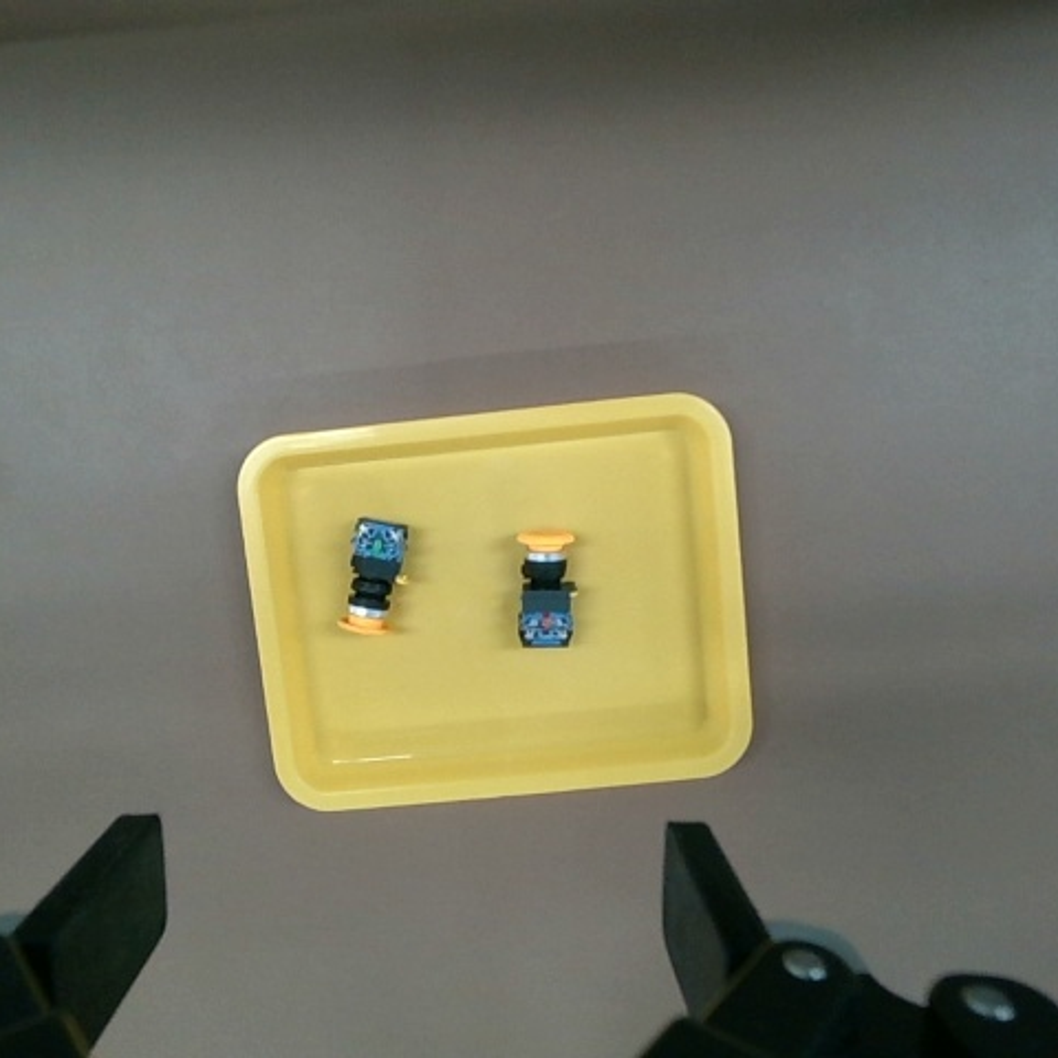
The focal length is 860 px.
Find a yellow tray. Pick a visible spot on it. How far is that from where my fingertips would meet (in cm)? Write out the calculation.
Where the fingertips would meet: at (423, 843), depth ≈ 16.4 cm
Yellow tray: at (437, 710), depth ≈ 61.6 cm
Forward = object depth − fingertip depth = 61.6 − 16.4 = 45.2 cm
Right of the fingertips ≈ -1.9 cm
Down from the fingertips ≈ 6.9 cm
Distance = √(forward² + right² + down²) = √(45.2² + (-1.9)² + 6.9²) = 45.8 cm
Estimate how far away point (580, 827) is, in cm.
62.0
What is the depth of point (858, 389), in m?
0.582
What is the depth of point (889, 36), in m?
0.559
